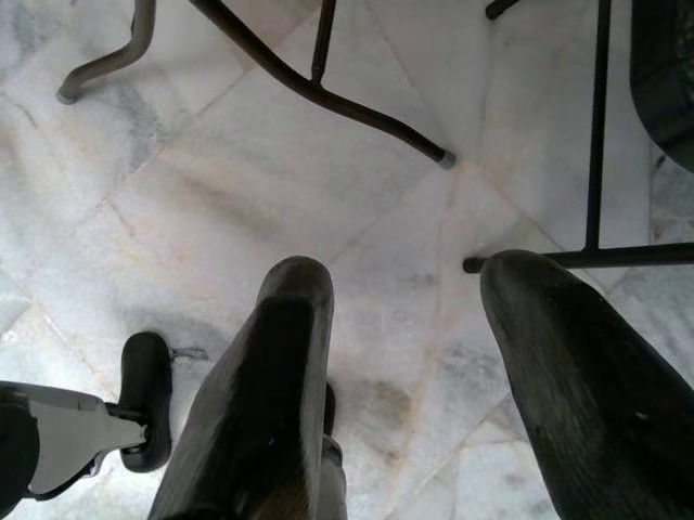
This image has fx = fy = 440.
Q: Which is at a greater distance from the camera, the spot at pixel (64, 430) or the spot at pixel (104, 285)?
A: The spot at pixel (104, 285).
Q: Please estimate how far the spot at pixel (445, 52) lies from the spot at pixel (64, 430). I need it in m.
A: 0.696 m.
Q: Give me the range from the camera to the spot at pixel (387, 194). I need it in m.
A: 0.671 m.
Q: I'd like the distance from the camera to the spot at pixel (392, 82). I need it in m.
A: 0.687 m.
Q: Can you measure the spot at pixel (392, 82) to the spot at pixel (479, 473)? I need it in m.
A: 0.602 m.
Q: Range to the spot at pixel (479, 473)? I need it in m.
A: 0.624 m.
